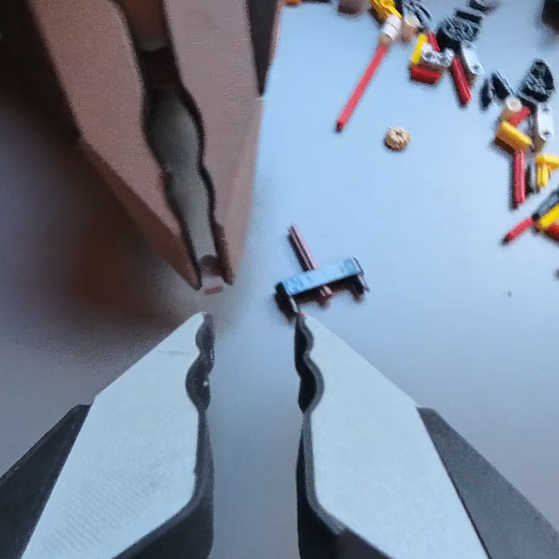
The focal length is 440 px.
### How far from the camera would you say pixel (102, 160) is in centimetres? Number only.
15.3

### Say whether pixel (364, 339) sits closer to the lens than pixel (201, 30) does.
no

### From pixel (410, 346), how far is pixel (339, 375) in centimetres? Number only.
9.3

### Please determine whether pixel (339, 375) is closer to the camera than pixel (295, 392).
yes

### Could you estimate how far pixel (410, 346) is from the camera in centimetres? Number only.
18.6

